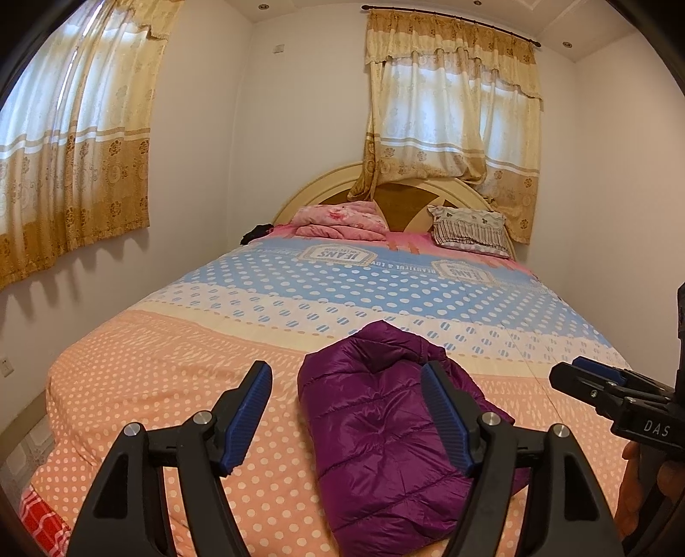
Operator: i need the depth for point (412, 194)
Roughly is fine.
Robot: 1.7 meters
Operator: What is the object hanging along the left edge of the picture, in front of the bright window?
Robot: It is a patterned curtain.
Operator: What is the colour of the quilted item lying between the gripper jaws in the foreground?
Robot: The quilted item is purple.
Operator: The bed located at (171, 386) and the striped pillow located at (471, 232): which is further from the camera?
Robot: the striped pillow
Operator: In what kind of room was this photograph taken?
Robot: The photograph was taken in a bedroom.
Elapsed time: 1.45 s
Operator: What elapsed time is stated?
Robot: 1.45 s
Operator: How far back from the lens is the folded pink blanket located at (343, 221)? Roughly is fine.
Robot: 1.5 meters
